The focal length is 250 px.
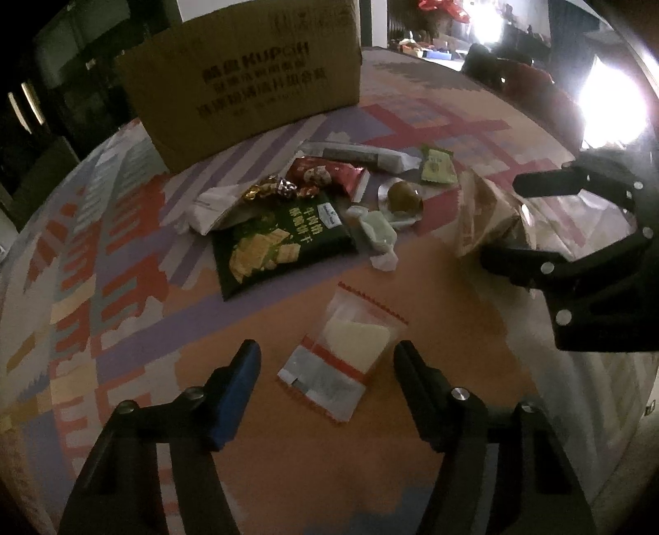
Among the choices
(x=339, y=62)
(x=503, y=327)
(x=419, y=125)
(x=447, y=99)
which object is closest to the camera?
(x=503, y=327)

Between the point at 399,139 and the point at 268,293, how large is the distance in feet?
0.620

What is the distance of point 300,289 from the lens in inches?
5.75

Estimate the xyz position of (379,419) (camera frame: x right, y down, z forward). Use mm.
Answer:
(27, 69, 110)

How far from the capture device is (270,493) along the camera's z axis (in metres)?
0.094

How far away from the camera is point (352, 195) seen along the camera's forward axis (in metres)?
0.167

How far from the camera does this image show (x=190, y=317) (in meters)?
0.143

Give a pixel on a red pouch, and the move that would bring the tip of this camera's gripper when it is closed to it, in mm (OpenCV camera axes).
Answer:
(330, 177), offset (3, -106, 35)

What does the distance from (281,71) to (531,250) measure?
24.8 centimetres

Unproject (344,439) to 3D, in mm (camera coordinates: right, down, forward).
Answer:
(9, 79, 107)

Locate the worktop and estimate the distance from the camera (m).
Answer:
[288,473], 0.100 m

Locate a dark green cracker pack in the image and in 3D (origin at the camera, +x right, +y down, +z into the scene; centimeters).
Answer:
[280, 243], at (-2.7, -2.2, 14.9)

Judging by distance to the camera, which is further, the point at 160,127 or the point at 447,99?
the point at 447,99

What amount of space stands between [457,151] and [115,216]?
371 mm

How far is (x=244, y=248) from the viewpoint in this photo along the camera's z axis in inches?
5.93

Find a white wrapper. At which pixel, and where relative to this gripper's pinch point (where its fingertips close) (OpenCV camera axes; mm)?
(214, 206), offset (-69, -81, 12)

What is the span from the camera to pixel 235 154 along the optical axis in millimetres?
219

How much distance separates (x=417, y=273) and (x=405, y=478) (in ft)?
0.381

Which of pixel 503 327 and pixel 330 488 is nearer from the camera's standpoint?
pixel 330 488

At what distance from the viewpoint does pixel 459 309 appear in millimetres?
132

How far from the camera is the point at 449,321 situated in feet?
0.426
